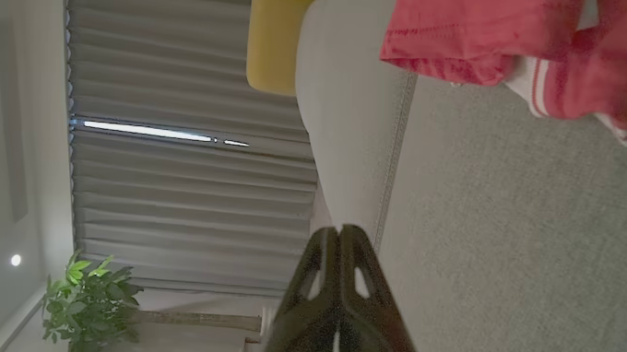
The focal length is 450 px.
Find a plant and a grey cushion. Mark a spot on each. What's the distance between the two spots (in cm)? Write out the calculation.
Plant: at (88, 302), depth ≈ 312.1 cm
Grey cushion: at (355, 90), depth ≈ 69.6 cm
Gap in the image plane ≈ 192.6 cm
Depth gap = 312.1 - 69.6 = 242.5 cm
Total distance = √(gap in the image plane² + depth gap²) = √(192.6² + 242.5²) = 309.7 cm
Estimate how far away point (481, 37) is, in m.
0.20
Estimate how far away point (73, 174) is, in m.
3.68
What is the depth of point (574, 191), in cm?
17.0
